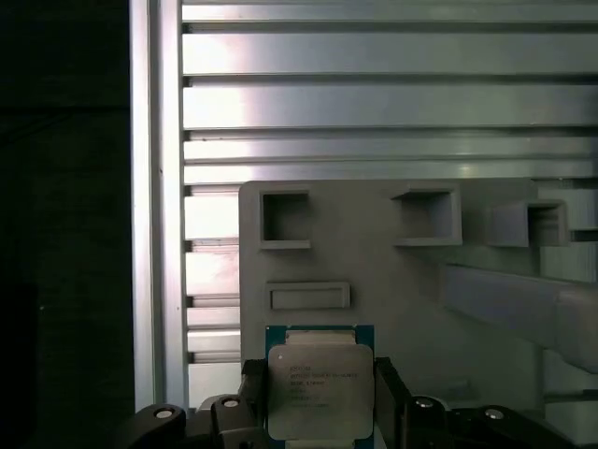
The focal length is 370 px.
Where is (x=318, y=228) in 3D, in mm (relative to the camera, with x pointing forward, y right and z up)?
(264, 15, 0)

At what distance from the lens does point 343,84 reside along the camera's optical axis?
0.900ft

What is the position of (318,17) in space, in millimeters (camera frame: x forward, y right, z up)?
(274, 16, 157)

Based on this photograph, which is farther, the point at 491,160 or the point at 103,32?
the point at 103,32

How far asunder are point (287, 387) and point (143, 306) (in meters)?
0.157

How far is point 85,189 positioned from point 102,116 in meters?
0.224

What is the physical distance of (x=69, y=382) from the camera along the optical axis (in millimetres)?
1076

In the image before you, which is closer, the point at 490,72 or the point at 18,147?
the point at 490,72

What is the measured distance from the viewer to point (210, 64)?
270 mm

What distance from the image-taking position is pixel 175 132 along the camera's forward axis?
26.8cm

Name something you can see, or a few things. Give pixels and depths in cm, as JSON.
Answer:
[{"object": "cpu", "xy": [320, 385], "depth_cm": 14.7}]

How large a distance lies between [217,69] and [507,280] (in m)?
0.233

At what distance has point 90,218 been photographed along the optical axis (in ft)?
3.592

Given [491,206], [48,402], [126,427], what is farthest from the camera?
[48,402]

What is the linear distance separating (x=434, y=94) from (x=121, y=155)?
1.047 metres

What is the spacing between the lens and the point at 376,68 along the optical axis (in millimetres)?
274

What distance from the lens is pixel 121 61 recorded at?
110.1cm

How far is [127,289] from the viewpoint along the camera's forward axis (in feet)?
3.575
